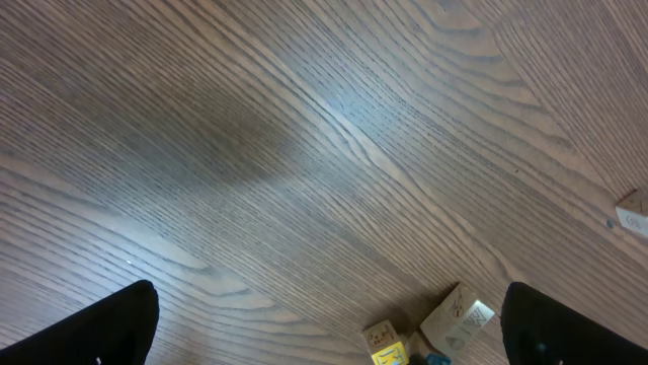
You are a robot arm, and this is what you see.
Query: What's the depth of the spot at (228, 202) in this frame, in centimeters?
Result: ~25.6 centimeters.
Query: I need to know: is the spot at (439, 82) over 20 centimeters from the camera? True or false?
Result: True.
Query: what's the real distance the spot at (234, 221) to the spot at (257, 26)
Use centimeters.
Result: ~14.5 centimeters.
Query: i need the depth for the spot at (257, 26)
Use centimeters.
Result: ~22.4 centimeters.
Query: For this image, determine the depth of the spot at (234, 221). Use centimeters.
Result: ~26.1 centimeters.
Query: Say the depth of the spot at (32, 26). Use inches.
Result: ~7.9 inches.
